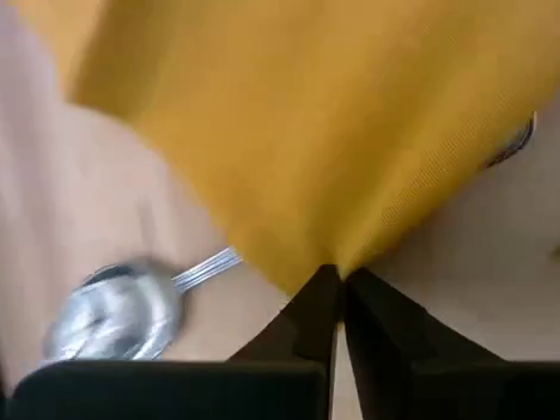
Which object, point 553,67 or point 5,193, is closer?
point 553,67

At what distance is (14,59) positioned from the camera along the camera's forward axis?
0.159m

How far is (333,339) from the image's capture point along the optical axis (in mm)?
63

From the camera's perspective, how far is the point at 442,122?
0.088m

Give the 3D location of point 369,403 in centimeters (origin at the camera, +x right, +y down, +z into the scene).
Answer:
(1.9, 4.1, 8.0)

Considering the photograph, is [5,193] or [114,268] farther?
[5,193]

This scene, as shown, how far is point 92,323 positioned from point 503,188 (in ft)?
0.423

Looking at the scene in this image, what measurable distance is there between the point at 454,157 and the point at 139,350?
4.59 inches

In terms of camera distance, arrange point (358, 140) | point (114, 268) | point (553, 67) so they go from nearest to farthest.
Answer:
point (553, 67) < point (358, 140) < point (114, 268)

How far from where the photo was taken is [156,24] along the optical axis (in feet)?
0.392

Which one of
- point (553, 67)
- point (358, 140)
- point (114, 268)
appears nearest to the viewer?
point (553, 67)

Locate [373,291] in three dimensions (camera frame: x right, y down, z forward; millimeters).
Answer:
(21, 18, 83)

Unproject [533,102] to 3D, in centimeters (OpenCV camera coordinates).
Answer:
(5.5, -2.3, 8.0)

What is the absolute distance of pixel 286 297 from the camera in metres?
0.121

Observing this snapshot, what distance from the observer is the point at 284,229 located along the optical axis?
0.377ft

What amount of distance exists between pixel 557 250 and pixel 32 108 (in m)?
0.185

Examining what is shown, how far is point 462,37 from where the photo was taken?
0.273 feet

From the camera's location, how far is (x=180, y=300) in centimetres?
13.9

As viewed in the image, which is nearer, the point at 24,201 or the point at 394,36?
the point at 394,36

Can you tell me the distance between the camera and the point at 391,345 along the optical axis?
63 mm

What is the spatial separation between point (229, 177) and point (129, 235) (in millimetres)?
52

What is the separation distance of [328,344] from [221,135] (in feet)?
0.251
